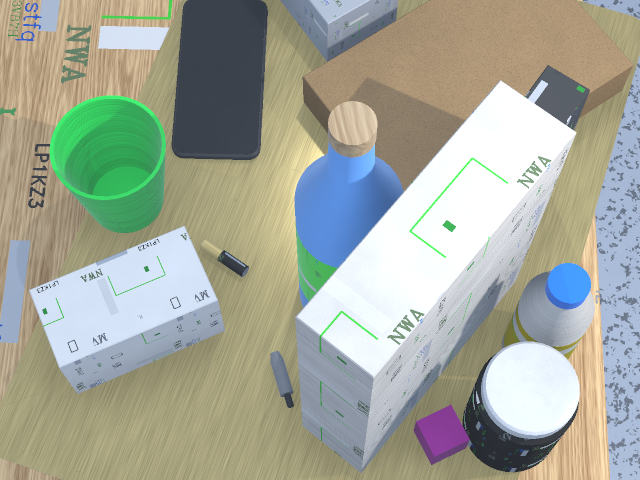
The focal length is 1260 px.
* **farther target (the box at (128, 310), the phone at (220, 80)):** phone
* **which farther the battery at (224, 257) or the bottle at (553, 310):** battery
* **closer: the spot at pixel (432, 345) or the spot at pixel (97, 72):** spot at pixel (432, 345)
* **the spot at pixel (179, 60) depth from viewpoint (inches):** 44
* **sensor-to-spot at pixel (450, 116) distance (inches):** 41
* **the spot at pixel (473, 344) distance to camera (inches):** 40
